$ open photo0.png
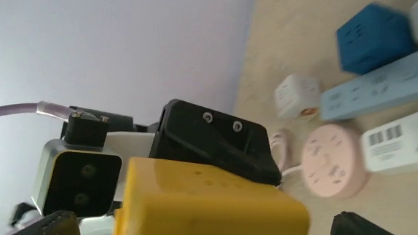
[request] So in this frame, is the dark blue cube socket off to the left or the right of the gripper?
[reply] Right.
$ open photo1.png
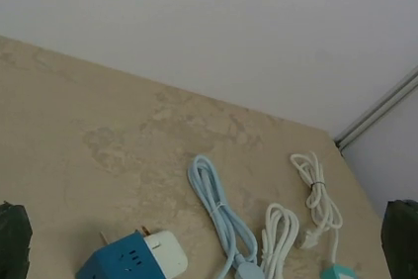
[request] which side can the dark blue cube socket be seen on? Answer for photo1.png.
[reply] Left.
